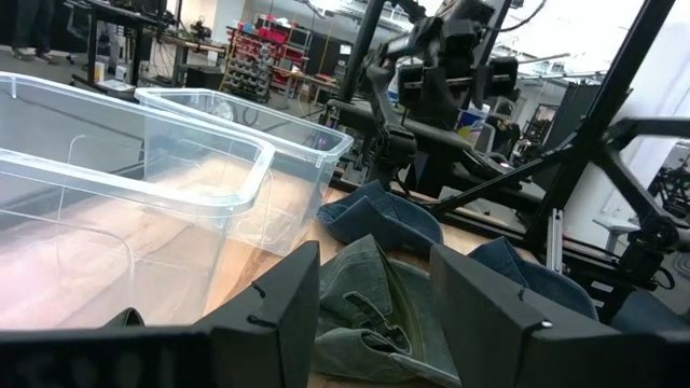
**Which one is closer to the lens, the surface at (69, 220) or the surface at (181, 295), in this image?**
The surface at (69, 220)

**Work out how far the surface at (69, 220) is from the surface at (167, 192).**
0.074m

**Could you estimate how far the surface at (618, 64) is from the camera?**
0.677m

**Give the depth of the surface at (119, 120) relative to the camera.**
0.435m

